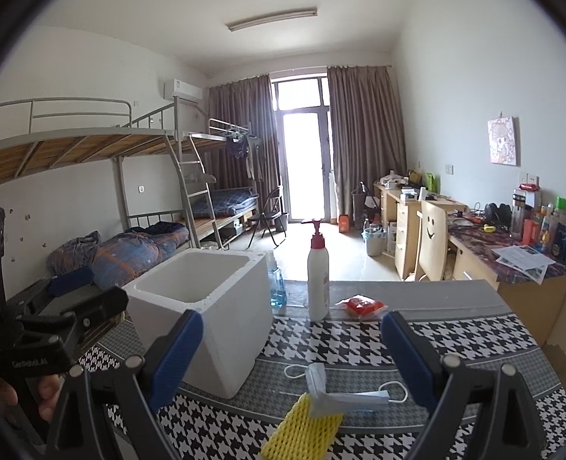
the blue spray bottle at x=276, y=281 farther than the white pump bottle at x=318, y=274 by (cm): 8
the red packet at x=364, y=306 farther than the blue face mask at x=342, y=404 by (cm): 22
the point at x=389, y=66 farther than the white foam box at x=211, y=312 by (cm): 263
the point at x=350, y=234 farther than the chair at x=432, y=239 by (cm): 228
